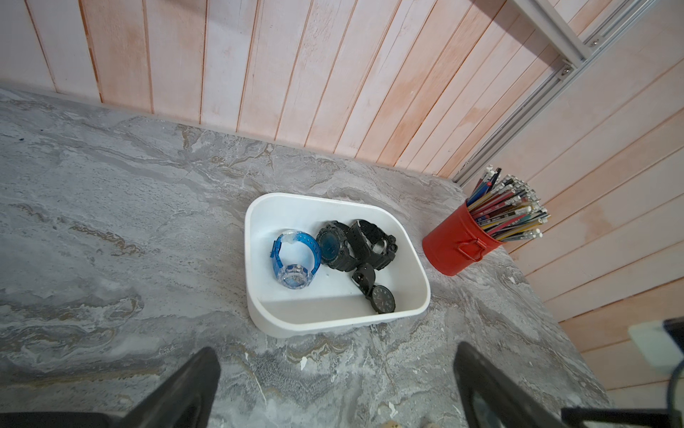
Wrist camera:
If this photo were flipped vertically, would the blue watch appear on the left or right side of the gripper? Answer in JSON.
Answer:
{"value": "left"}
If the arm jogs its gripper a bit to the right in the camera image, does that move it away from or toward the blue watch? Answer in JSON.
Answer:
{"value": "away from"}
